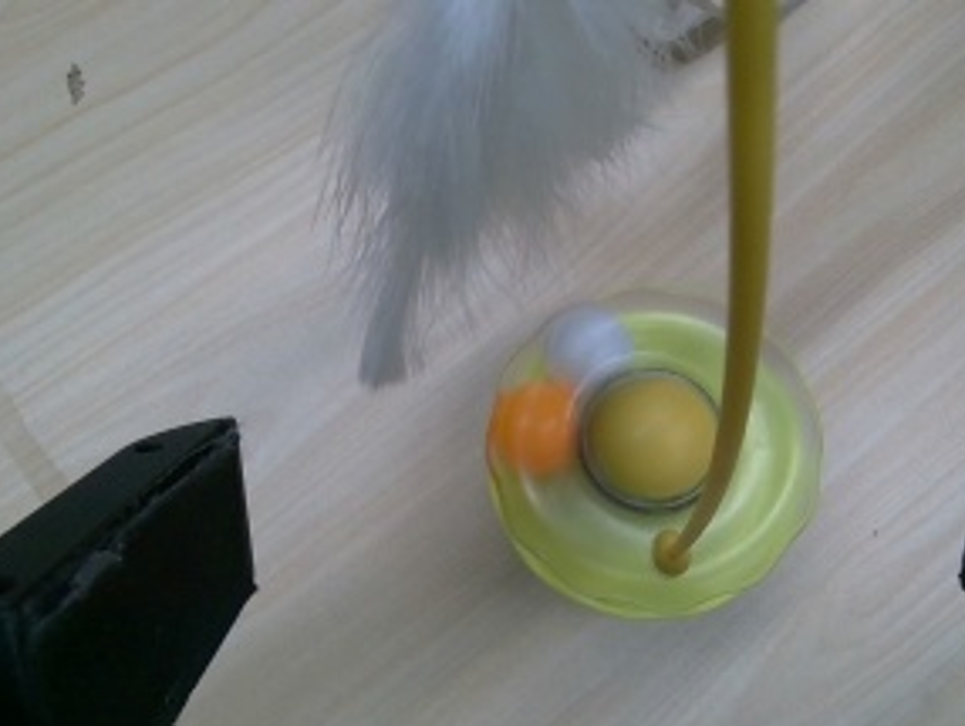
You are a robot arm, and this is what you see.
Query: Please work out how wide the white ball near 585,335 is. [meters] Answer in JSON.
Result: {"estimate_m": 0.022}
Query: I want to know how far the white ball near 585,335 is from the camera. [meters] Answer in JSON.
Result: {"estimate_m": 0.191}
